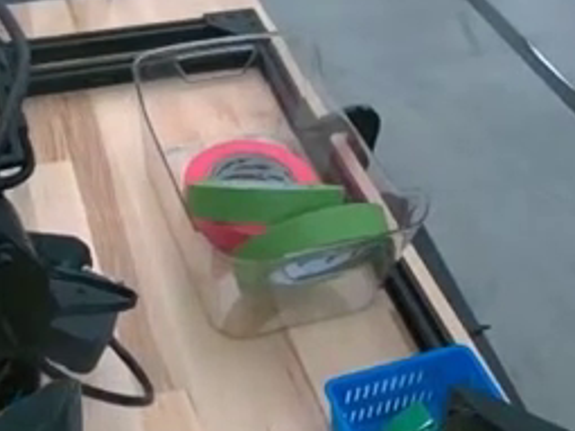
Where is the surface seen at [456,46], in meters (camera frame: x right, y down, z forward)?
(0.540, -0.545, 2.541)

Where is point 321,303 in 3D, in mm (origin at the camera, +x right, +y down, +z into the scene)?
(25, 70, 581)

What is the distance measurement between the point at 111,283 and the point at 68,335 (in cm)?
4.4

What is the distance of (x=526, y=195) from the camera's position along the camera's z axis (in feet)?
6.738

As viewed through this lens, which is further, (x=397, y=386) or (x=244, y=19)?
(x=244, y=19)

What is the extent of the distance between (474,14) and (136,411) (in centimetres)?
244.4

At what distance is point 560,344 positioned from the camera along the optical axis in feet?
5.601

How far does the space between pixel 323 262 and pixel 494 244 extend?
1.455 m

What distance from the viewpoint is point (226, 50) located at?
0.815 metres

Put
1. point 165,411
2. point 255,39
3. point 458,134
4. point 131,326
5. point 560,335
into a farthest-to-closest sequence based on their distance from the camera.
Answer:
point 458,134 → point 560,335 → point 255,39 → point 131,326 → point 165,411

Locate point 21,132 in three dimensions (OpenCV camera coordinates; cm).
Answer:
(-13.2, -4.1, 35.3)

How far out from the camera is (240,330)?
57.0cm

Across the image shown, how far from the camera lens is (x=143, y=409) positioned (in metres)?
0.515

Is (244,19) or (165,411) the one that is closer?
(165,411)

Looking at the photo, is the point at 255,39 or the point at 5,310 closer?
the point at 5,310

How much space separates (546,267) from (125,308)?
5.308 feet

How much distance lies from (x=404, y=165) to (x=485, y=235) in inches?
11.88

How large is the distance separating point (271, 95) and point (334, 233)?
0.318 metres

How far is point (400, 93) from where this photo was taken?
2.312 meters

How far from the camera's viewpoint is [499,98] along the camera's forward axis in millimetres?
2361

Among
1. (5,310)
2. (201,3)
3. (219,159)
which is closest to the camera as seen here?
(5,310)

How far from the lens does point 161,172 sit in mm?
632

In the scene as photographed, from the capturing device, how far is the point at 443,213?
1.962 m
